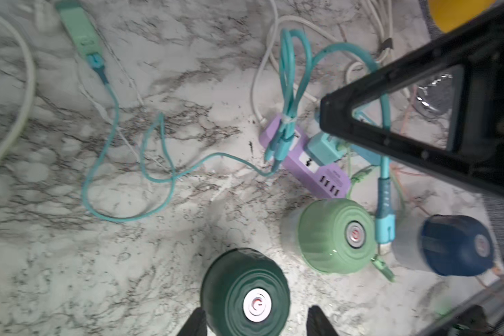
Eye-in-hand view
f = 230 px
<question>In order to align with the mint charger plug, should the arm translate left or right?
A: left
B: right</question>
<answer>A</answer>
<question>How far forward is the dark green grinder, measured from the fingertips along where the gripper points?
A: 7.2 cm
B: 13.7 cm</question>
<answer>A</answer>
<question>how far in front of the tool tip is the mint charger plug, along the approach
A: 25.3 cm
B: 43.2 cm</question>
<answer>A</answer>
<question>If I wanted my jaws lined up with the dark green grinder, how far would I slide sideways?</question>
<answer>left: 0.6 cm</answer>
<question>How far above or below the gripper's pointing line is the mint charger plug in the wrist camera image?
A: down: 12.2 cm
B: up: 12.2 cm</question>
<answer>B</answer>
